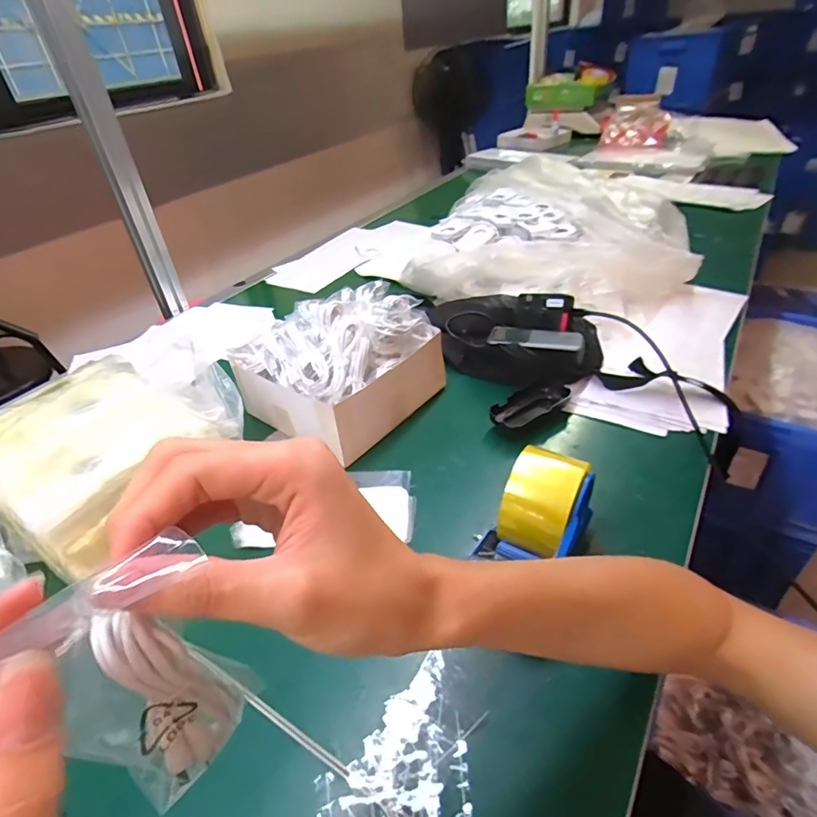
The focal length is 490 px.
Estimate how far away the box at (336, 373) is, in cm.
65.3
